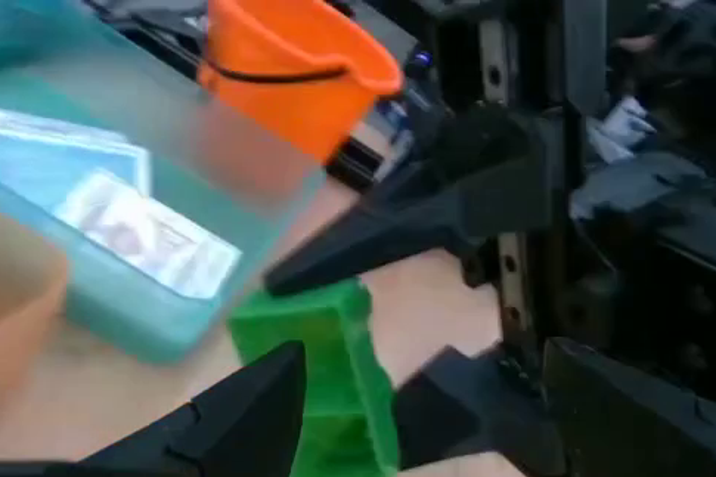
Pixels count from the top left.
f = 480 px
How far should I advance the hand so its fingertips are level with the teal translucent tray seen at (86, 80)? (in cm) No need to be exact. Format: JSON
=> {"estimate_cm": 30}
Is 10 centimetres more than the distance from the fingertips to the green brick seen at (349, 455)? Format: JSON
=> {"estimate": true}
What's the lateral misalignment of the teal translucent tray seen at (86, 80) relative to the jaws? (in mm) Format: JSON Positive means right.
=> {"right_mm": -235}
